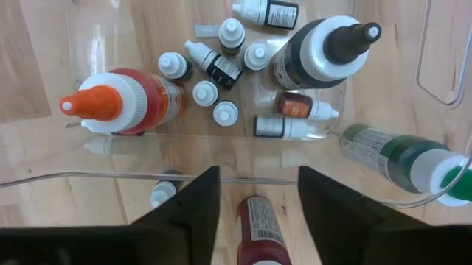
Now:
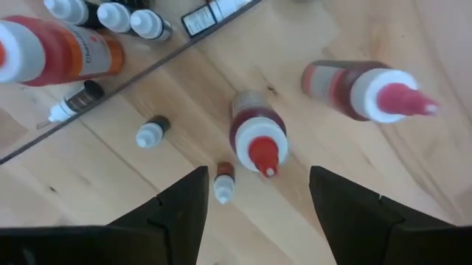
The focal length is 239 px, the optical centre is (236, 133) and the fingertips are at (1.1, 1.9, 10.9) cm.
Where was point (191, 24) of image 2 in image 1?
[261, 128]
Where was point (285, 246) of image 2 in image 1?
out of view
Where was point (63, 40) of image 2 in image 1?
[160, 96]
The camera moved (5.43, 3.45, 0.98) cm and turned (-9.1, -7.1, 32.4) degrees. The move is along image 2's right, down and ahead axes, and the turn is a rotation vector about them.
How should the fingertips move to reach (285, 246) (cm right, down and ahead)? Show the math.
Match in image 1: out of view, so can't triangulate
Depth ≈ 26.8 cm
Right of the camera = (x - centre x) * depth / focal length = (285 - 236) * 26.8 / 239 = 5.5 cm
Down from the camera = (y - centre y) * depth / focal length = (246 - 133) * 26.8 / 239 = 12.7 cm
From the fingertips = (right, down, depth) - fingertips = (5.5, 12.7, 26.8) - (1.1, 1.9, 10.9) = (4.4, 10.8, 15.9) cm
Would the fingertips close on that exact spot? no
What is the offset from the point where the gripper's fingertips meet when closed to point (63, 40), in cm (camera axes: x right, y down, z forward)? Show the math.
Match in image 1: (160, 96)
Lens distortion: small
With the camera's turn undone = (160, 96) rotated by (9.1, 7.1, -32.4) degrees = (171, 99)
Parallax in x = 171 - 63 = 108 px
Pixels from centre = 171 - 236 = -65 px
Depth = (focal length * move right - pixels from centre * move ahead) / parallax = (239 * 5.43 - (-65) * 0.98) / 108 = (1297.77 - (-63.7)) / 108 = 1361.47 / 108 = 12.6 cm
Right of the camera = (x - centre x) * depth / focal length = (63 - 236) * 12.6 / 239 = -9.1 cm
Down from the camera = (y - centre y) * depth / focal length = (40 - 133) * 12.6 / 239 = -4.9 cm
From the fingertips = (right, down, depth) - fingertips = (-9.1, -4.9, 12.6) - (1.1, 1.9, 10.9) = (-10.2, -6.8, 1.7) cm
Would the fingertips close on that exact spot? no
